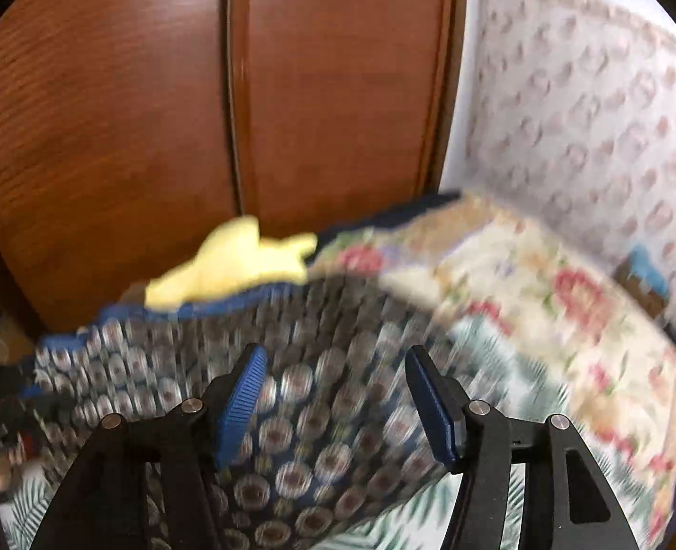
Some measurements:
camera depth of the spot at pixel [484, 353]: 56 cm
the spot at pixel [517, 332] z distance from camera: 62 cm
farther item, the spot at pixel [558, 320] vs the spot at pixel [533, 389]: the spot at pixel [558, 320]
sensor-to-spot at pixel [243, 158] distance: 62 cm
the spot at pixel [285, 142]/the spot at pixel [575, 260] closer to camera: the spot at pixel [285, 142]
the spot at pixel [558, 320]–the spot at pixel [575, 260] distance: 47 cm
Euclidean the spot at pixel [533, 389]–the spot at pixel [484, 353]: 15 cm
